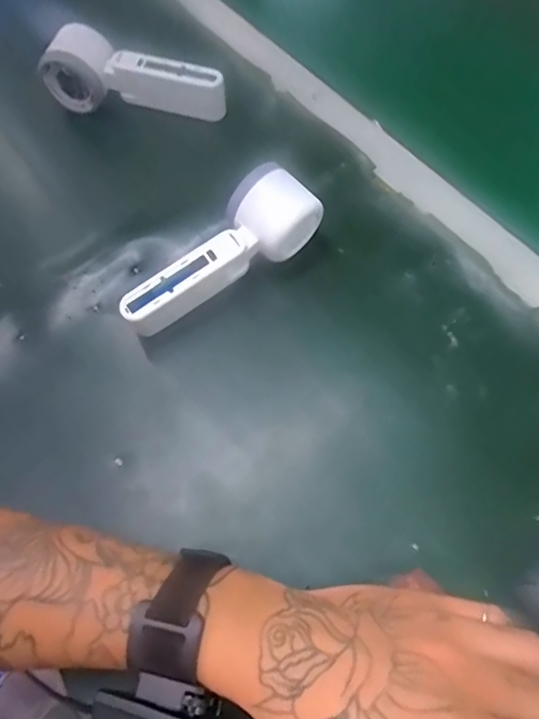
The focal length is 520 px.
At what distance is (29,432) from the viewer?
0.398 m

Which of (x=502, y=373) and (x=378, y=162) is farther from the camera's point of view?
(x=378, y=162)

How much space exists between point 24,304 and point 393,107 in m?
0.414

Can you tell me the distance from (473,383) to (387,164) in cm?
20.4

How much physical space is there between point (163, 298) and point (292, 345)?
0.326 feet

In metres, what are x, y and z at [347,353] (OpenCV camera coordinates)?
(0.058, -0.004, 0.386)

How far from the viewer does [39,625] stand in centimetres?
26.0

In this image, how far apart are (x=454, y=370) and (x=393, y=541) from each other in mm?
128

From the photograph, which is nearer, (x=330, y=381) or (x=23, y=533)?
(x=23, y=533)

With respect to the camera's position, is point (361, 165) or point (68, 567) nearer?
point (68, 567)

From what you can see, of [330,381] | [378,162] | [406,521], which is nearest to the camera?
[406,521]

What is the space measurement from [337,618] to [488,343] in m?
0.227

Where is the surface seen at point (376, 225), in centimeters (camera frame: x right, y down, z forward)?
(8.7, -11.0, 42.7)

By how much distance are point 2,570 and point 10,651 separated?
41 mm

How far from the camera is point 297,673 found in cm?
23.0

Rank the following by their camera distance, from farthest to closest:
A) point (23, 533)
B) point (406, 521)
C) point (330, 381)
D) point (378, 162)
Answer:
point (378, 162), point (330, 381), point (406, 521), point (23, 533)

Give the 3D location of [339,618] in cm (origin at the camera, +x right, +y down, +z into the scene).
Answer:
(3.3, 12.2, 24.6)

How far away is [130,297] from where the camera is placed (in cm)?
36.9

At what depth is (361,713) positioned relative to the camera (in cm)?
21.4

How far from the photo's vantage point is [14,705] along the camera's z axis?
17.05 inches

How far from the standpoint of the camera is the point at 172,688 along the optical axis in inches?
10.01

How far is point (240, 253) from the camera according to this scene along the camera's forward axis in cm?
37.8

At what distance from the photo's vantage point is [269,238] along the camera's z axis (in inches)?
15.20
